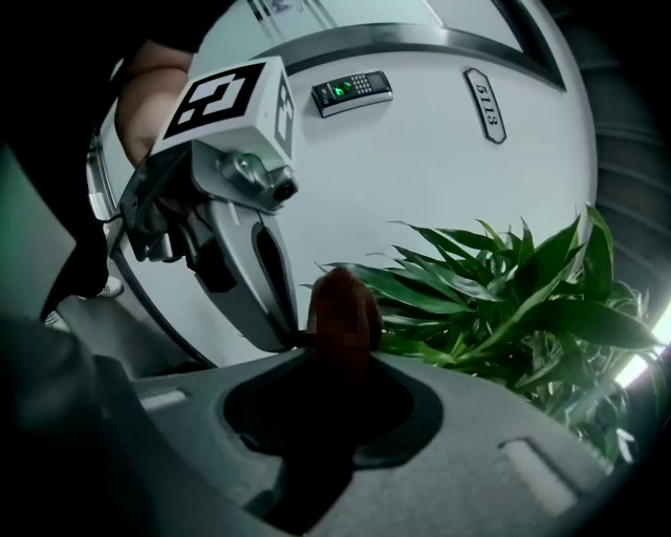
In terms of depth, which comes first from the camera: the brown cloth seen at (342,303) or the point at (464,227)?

The brown cloth seen at (342,303)

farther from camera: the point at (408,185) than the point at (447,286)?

Yes

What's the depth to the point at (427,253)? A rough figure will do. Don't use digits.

Forty-six centimetres

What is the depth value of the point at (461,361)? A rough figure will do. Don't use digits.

Sixteen centimetres

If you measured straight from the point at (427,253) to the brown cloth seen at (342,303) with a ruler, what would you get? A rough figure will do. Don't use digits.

Forty-six centimetres

